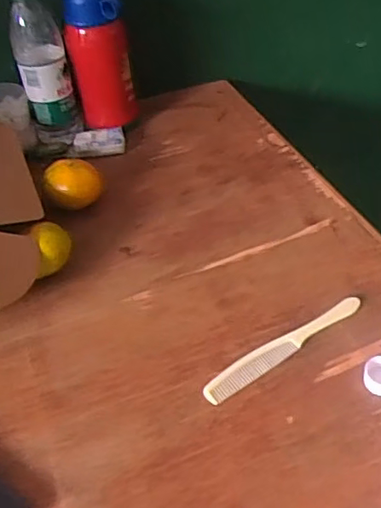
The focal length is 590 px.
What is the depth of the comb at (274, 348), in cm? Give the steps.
Edges: (204, 399), (356, 297)
Actual size ~ 17.1 cm
Apparent size = sqrt((356 - 204)**2 + (399 - 297)**2) = 183 px
Depth = focal length * actual size / apparent size = 590 * 17.1 / 183 = 55.1 cm
